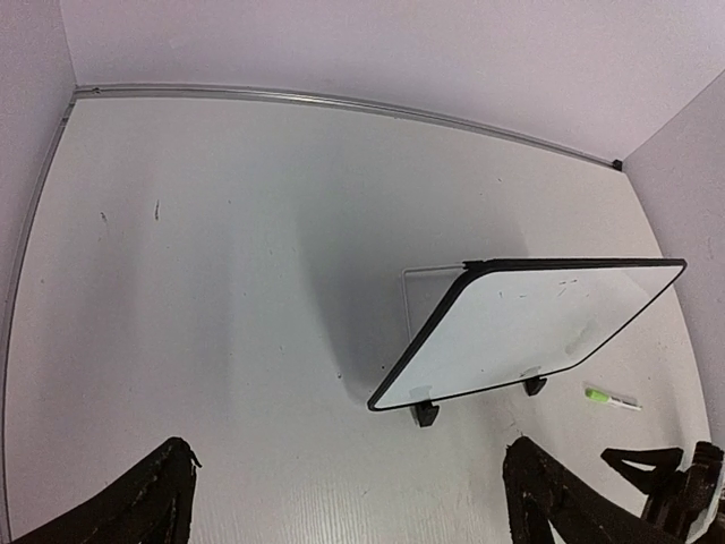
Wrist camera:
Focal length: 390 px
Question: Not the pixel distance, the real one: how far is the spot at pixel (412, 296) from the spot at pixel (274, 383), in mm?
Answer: 182 millimeters

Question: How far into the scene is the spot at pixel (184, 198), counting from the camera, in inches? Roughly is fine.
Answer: 16 inches

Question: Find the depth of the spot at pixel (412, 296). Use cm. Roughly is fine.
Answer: 43 centimeters

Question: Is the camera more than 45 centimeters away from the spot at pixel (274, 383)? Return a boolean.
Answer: False

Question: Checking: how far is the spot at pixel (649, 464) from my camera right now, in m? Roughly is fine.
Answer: 0.25 meters

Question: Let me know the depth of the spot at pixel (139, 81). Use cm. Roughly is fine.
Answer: 47 centimeters

